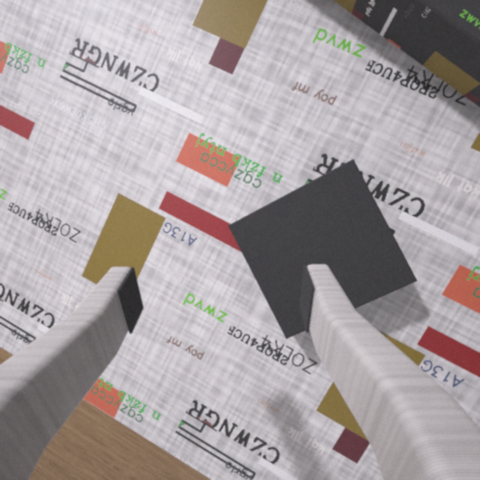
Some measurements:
Q: What would it take, sideways and vertically, for the arm to point at the spot at pixel (232, 453) in centimetres? Answer in a sentence.
A: To face the spot at pixel (232, 453) head-on, the hand should translate 0.3 cm right and 14.8 cm down.
Q: Tell me if the tool tip is pointed at the spot at pixel (181, 296) with no more than 3 cm of miss. (Y/N)
A: N
Q: Which direction, left or right, aligns the end effector with the spot at pixel (56, 229)? Answer in a sentence.
A: Measured against the claw, the spot at pixel (56, 229) lies left.
Q: The box near (320, 236): left or right of the hand? Answer in a sentence.
A: The box near (320, 236) is positioned to the gripper's right.
Q: Depth estimate for the box near (320, 236), please. Use centimetres. Answer in a sentence.
A: The scene depth at the box near (320, 236) is 14.9 cm.
Q: What's the depth of the spot at pixel (232, 453) in this frame in centimetres? Answer in a sentence.
A: The picture puts the spot at pixel (232, 453) at a depth of 18.8 cm.
